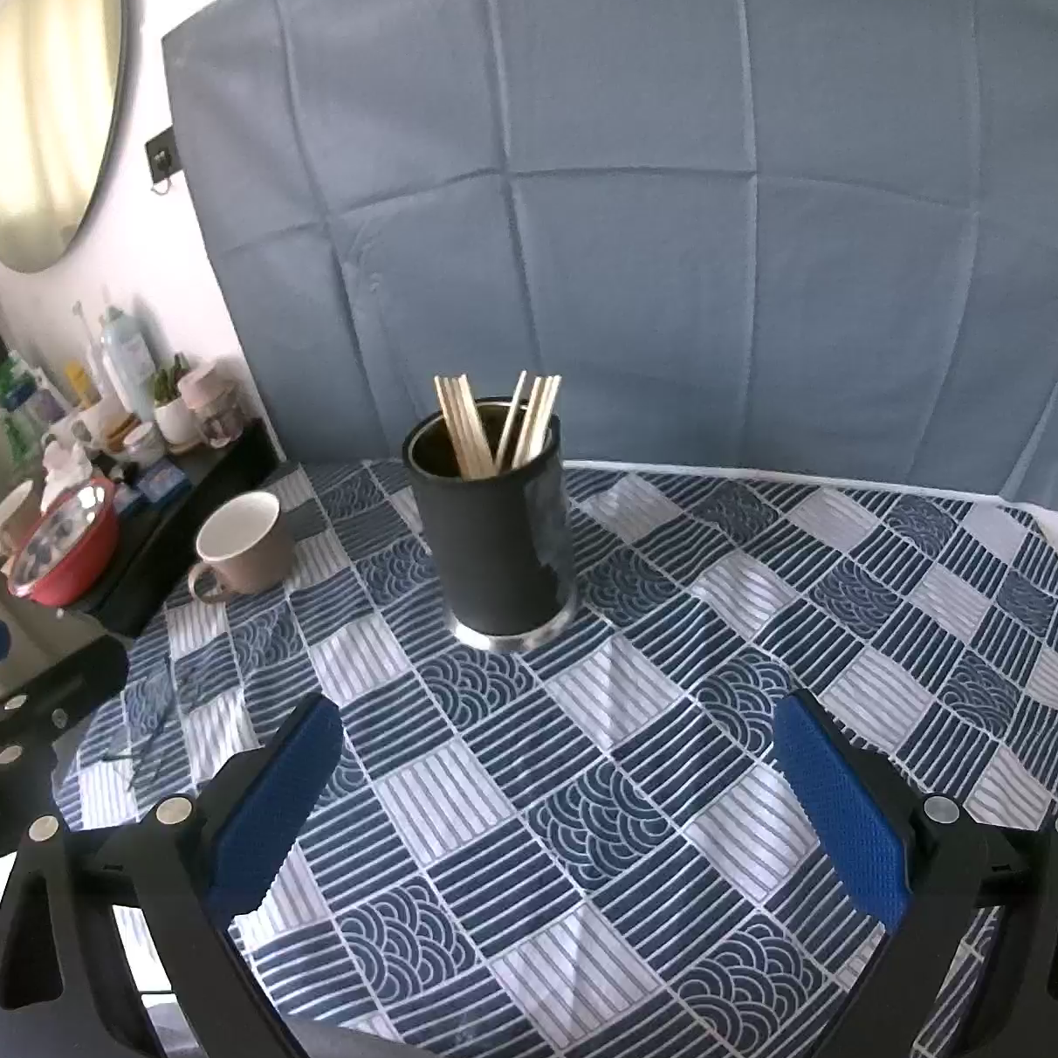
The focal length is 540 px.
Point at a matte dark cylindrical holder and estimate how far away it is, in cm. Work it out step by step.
Pixel: (496, 535)
Edges: (425, 537), (567, 522)
Span in the image = sqrt((567 - 425)**2 + (537 - 522)**2) = 143 px
True span ~ 10.0 cm
Depth = focal length * true span / span in the image = 540 * 10.0 / 143 = 37.8 cm
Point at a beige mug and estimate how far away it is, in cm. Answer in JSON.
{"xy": [243, 523], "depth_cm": 49.7}
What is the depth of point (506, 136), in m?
0.353
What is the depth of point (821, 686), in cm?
36.3
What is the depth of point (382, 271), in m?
0.466
